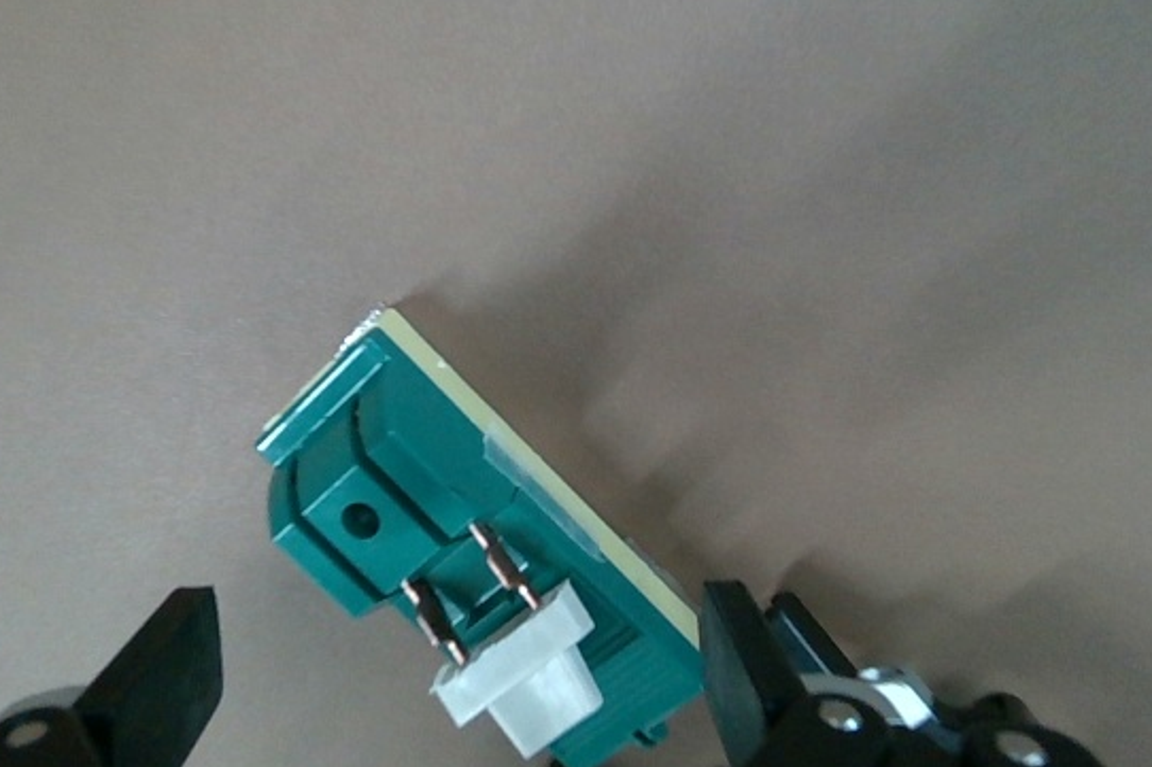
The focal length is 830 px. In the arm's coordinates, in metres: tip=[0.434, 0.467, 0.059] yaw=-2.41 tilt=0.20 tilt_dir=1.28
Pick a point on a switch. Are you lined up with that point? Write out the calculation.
Switch: pixel (392, 489)
Where the gripper would land: (484, 544)
Offset right in the image ≈ -0.018 m
Offset up in the image ≈ 0.016 m
Image right, in the arm's axes = (cos(yaw), sin(yaw)) = (cos(-2.41), sin(-2.41)) = (-0.744, -0.668)
Image up, in the arm's axes = (-sin(yaw), cos(yaw)) = (0.668, -0.744)
Move = offset right × image right + offset up × image up = -0.018 × (-0.744, -0.668) + 0.016 × (0.668, -0.744) = (0.024, 0.000) m
Target = tip + move = (0.434, 0.467) + (0.024, 0.000) = (0.458, 0.467) m
Length of the move = √(0.024² + 0.000²) = 0.024 m
Lined up (within 0.02 m)? 0.024 ≥ 0.02, so no
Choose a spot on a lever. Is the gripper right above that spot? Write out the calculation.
Lever: pixel (460, 689)
Where the gripper would land: (484, 544)
Offset right in the image ≈ -0.003 m
Offset up in the image ≈ -0.029 m
Image right, in the arm's axes = (cos(yaw), sin(yaw)) = (cos(-2.41), sin(-2.41)) = (-0.744, -0.668)
Image up, in the arm's axes = (-sin(yaw), cos(yaw)) = (0.668, -0.744)
Move = offset right × image right + offset up × image up = -0.003 × (-0.744, -0.668) + (-0.029) × (0.668, -0.744) = (-0.017, 0.024) m
Target = tip + move = (0.434, 0.467) + (-0.017, 0.024) = (0.417, 0.491) m
Length of the move = √((-0.017)² + 0.024²) = 0.029 m
Lined up (within 0.02 m)? 0.029 ≥ 0.02, so no
